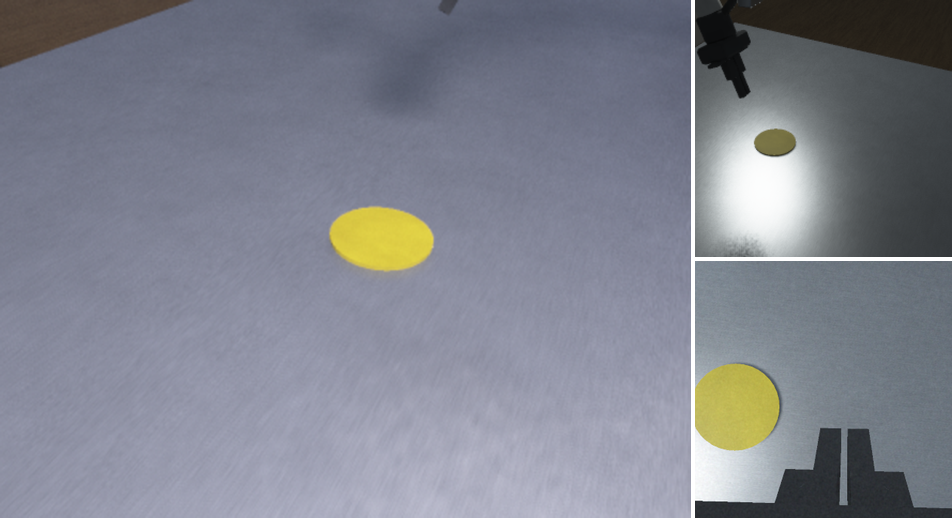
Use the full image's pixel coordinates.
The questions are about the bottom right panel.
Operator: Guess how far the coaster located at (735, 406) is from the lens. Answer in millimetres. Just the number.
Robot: 331
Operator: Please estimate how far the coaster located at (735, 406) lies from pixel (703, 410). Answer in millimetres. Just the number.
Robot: 33
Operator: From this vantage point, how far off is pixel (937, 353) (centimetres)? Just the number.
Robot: 35.1
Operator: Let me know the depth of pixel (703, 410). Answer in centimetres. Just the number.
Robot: 32.8
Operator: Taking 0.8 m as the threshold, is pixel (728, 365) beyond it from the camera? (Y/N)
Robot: N
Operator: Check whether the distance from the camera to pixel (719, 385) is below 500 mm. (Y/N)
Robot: Y
